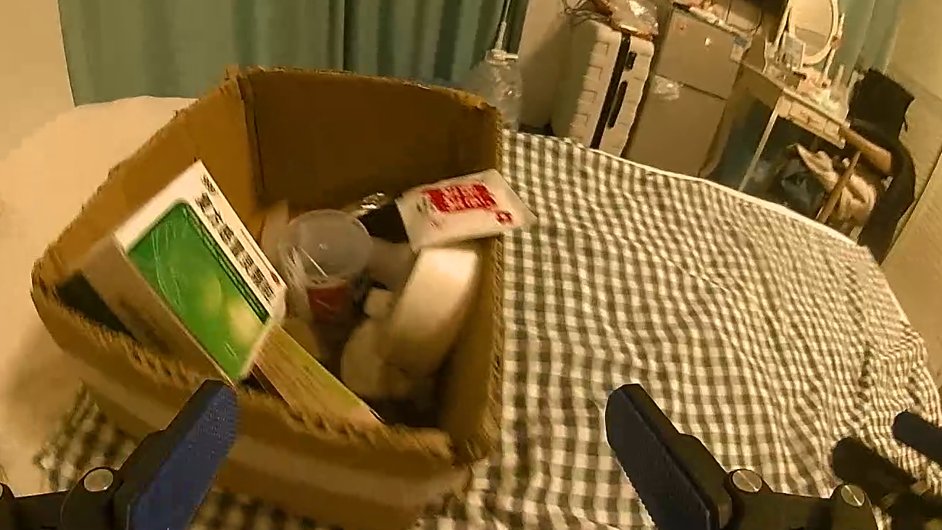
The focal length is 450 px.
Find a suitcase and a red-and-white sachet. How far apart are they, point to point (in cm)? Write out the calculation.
Suitcase: at (602, 85), depth: about 156.9 cm
Red-and-white sachet: at (464, 209), depth: about 22.0 cm
Offset across the image: about 95.4 cm
Depth offset = 156.9 - 22.0 = 134.9 cm
Straight-line distance = sqrt(offset across the image^2 + depth offset^2) = sqrt(95.4^2 + 134.9^2) = 165.2 cm
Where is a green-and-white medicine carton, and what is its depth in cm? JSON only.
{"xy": [200, 270], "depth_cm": 17.9}
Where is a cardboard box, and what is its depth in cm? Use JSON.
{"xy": [323, 437], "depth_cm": 14.0}
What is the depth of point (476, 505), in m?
0.244
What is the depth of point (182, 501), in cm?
6.9
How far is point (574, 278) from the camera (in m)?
0.398
